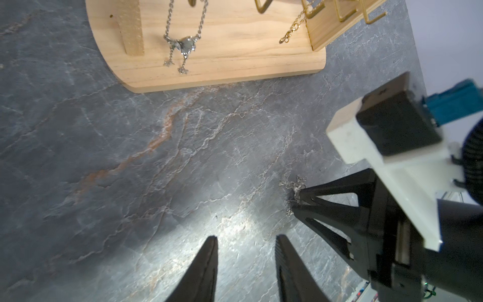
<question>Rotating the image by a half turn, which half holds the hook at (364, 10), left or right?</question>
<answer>Left.</answer>
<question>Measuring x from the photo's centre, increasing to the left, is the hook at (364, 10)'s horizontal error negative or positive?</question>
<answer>Negative.</answer>
